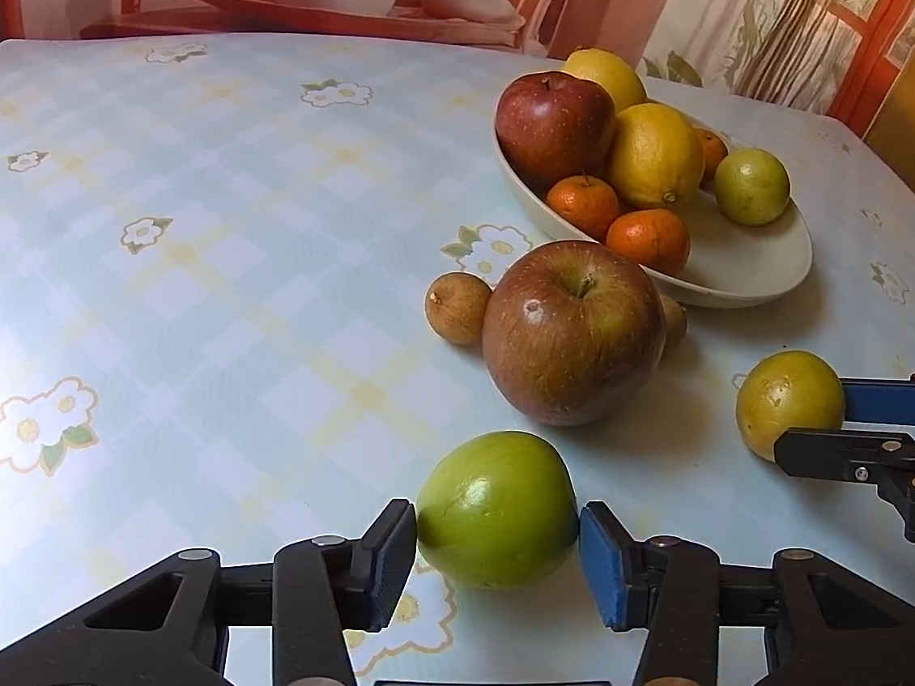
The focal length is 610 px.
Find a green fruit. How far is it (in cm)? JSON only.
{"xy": [498, 509], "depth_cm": 14.7}
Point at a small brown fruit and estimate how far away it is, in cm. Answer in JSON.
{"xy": [457, 308], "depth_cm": 22.3}
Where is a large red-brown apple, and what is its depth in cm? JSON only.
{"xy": [575, 334], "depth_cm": 18.6}
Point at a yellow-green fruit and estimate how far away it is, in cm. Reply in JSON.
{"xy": [789, 403], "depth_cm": 21.4}
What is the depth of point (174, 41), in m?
0.35
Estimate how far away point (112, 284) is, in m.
0.21
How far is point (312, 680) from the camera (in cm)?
6.1
